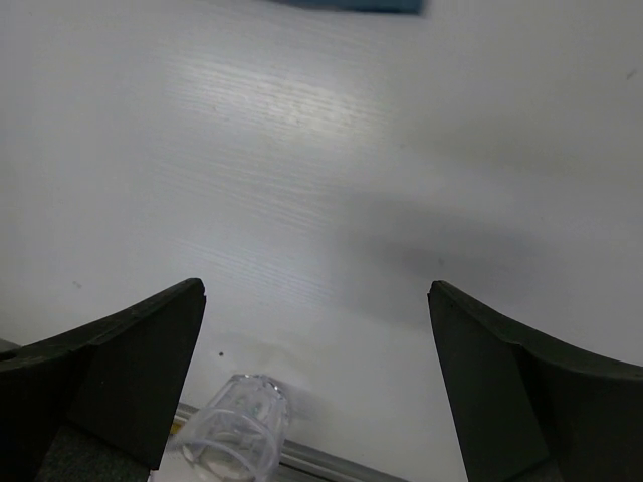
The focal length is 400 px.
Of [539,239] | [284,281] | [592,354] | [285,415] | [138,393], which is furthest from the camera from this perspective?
[285,415]

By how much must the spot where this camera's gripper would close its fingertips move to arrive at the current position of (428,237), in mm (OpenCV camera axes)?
(74, -20, 126)

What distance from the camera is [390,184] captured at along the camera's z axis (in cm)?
27.1

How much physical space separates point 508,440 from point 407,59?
0.227m

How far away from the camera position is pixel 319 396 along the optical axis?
328 millimetres

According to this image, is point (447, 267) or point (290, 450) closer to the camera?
point (447, 267)

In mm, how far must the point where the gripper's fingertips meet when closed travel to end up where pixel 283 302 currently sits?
168

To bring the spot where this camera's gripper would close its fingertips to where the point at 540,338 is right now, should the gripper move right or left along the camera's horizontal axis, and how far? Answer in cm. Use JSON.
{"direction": "right", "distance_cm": 5.3}

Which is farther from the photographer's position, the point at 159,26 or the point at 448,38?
the point at 159,26

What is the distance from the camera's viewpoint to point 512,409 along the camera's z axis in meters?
0.081

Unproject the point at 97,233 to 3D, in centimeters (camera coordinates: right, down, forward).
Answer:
(-19.3, -0.4, 32.4)

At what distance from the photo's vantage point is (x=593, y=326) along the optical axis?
0.901ft

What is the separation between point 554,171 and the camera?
0.824 feet

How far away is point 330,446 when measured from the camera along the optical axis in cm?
34.0

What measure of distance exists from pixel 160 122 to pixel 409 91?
0.180 metres

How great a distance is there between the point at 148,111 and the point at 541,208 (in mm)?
284

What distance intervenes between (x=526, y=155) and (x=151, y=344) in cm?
24.1

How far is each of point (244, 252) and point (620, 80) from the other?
0.271 metres

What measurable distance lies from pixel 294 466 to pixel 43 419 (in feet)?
1.090

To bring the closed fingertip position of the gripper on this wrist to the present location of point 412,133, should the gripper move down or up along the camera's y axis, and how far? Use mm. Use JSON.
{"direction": "up", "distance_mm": 88}

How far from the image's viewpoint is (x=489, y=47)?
0.238 m

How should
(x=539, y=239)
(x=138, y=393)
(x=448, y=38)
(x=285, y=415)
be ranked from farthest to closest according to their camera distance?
(x=285, y=415) → (x=539, y=239) → (x=448, y=38) → (x=138, y=393)

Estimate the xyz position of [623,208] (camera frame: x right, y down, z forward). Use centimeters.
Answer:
(18.9, -1.9, 25.1)

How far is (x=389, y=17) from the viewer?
24.3cm

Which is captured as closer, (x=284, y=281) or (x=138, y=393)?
(x=138, y=393)

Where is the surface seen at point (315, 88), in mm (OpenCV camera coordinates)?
(-10, -100, 262)

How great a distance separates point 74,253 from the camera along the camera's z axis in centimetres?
33.3
